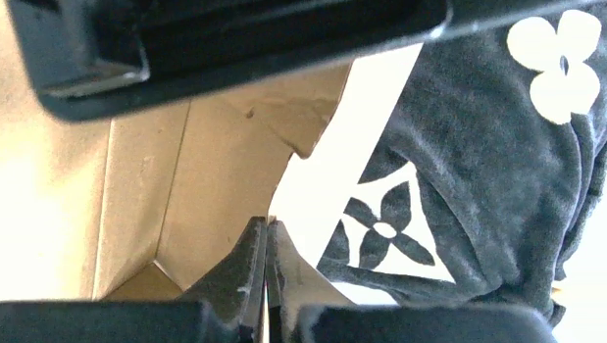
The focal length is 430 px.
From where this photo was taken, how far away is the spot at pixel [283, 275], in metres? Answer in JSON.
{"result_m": 0.085}

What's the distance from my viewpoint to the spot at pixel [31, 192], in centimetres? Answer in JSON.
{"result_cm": 14.1}

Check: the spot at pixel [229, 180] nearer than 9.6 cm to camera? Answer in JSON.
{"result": false}

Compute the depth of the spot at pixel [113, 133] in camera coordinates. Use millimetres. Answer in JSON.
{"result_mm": 156}

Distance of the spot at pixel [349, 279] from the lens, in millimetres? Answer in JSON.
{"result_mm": 469}

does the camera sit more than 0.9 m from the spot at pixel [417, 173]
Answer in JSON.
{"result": false}

